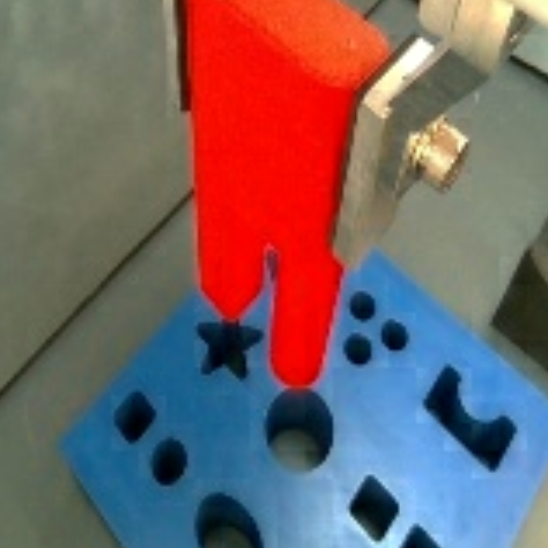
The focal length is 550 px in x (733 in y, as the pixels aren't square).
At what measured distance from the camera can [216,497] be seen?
1.077 feet

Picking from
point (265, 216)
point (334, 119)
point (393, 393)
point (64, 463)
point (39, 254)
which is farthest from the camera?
point (39, 254)

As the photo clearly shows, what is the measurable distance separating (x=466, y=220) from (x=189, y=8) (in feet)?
1.306

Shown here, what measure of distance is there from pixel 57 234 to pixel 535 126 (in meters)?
0.451

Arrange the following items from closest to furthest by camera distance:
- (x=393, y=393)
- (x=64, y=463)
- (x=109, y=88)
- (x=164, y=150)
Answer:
(x=393, y=393), (x=64, y=463), (x=109, y=88), (x=164, y=150)

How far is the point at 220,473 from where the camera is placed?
12.94 inches

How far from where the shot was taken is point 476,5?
9.5 centimetres

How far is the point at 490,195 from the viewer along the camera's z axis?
499mm

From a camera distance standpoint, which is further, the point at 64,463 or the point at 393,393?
the point at 64,463

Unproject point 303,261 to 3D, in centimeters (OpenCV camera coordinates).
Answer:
(0.8, -0.3, 15.2)

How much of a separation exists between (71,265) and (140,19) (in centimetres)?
16.7

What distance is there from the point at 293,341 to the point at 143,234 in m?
0.307

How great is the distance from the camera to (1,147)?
389mm

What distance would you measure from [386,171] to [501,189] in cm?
42.6

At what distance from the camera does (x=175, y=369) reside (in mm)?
359

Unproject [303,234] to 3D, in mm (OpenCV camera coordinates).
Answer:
(8, -8, 146)

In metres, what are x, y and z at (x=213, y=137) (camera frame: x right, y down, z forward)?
(-0.017, -0.029, 0.154)

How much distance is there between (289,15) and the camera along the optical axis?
126 millimetres

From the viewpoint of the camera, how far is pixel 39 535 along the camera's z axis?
0.358m

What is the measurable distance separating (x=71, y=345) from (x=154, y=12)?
222 mm

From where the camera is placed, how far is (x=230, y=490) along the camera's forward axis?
324 mm

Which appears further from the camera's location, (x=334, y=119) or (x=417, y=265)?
(x=417, y=265)

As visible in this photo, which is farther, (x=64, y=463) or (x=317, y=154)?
(x=64, y=463)
